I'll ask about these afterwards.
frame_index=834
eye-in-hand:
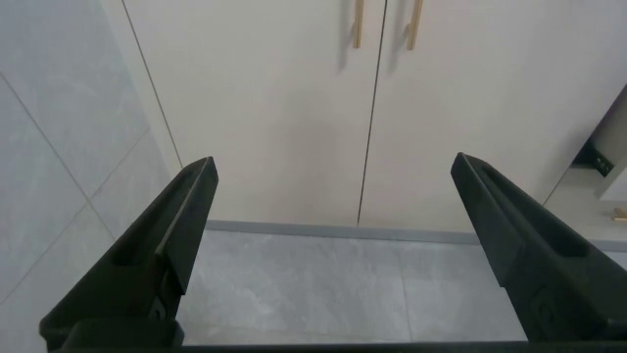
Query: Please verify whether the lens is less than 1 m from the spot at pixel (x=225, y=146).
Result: Yes
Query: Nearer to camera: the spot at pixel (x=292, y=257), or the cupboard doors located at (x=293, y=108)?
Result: The cupboard doors located at (x=293, y=108)
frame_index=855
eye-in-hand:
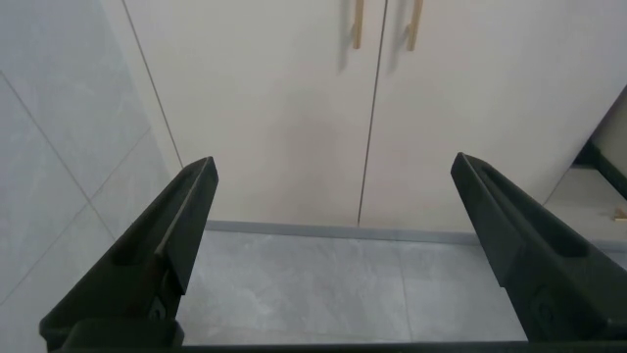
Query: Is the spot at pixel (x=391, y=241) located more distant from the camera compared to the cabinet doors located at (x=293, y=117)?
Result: Yes
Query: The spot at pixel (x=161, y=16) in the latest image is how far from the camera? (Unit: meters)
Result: About 0.47 m
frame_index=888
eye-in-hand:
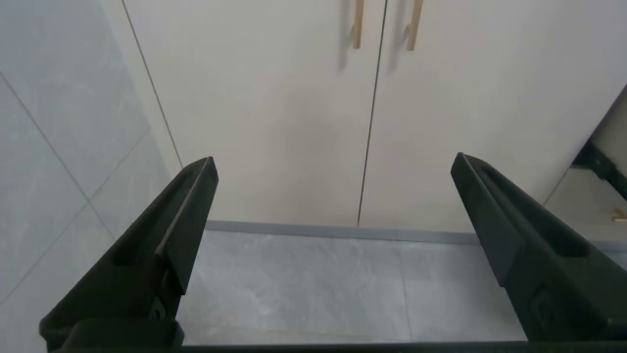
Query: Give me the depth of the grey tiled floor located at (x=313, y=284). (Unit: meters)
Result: About 0.78 m
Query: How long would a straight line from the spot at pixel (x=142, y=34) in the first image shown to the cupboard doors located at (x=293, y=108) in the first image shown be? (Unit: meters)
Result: About 0.26 m
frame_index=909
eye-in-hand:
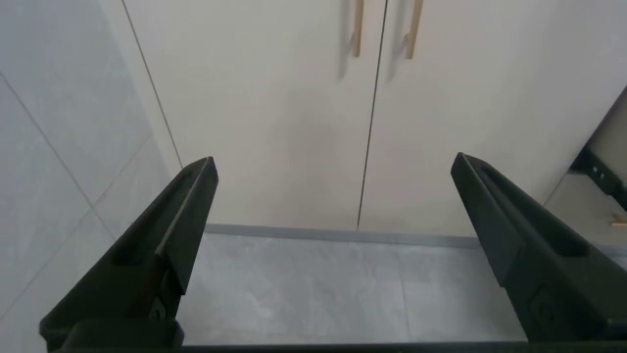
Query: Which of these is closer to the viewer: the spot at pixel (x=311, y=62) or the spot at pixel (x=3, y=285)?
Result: The spot at pixel (x=3, y=285)
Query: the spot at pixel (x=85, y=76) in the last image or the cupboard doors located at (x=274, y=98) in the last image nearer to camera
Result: The spot at pixel (x=85, y=76) in the last image
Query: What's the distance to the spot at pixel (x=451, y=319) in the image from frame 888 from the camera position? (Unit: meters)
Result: About 0.71 m
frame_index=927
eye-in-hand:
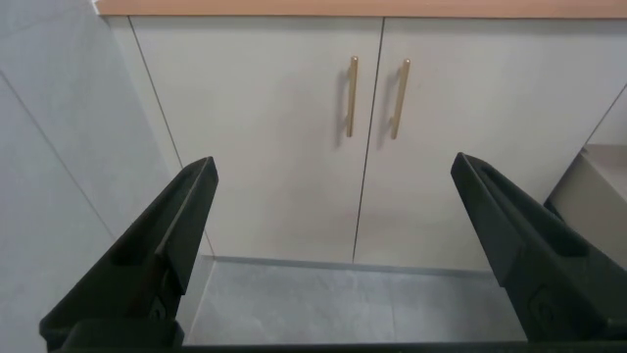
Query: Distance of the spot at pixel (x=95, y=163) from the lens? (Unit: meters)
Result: About 0.48 m
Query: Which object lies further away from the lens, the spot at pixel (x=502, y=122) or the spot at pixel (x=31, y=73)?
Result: The spot at pixel (x=502, y=122)
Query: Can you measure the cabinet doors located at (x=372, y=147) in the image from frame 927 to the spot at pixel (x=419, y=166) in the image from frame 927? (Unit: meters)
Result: About 0.10 m
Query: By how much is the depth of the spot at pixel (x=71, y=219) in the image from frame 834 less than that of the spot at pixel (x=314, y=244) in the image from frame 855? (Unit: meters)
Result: 0.42 m
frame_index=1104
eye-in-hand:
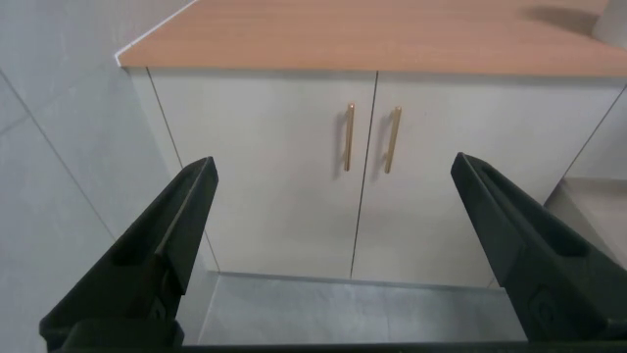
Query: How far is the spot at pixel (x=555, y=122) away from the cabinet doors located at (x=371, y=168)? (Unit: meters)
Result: About 0.32 m
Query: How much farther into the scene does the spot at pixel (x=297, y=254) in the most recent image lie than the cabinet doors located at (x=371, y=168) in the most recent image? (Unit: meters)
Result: About 0.22 m
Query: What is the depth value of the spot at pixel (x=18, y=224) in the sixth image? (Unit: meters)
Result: About 0.36 m
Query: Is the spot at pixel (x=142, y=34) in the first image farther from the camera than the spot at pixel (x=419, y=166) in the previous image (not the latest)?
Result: No
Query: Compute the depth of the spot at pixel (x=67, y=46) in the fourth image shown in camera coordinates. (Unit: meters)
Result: About 0.41 m
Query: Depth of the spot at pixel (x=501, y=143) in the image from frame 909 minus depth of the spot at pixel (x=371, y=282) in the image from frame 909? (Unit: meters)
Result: About -0.22 m
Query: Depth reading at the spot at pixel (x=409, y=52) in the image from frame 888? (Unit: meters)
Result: About 0.48 m
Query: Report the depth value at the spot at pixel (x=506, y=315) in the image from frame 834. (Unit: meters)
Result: About 0.71 m
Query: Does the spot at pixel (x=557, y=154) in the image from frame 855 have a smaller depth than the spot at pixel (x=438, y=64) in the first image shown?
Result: No
